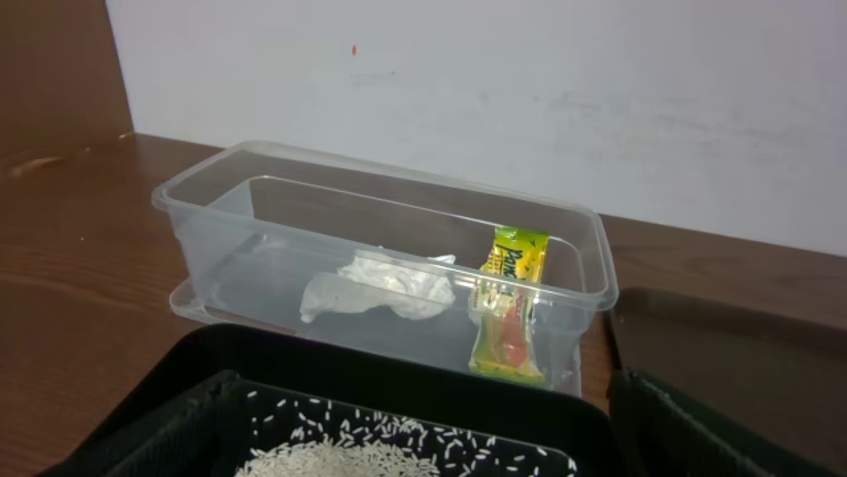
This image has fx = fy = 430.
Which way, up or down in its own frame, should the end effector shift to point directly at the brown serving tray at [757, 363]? down
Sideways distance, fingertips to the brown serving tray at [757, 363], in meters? right by 0.287 meters
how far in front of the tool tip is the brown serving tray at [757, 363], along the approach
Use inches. 8.4 inches
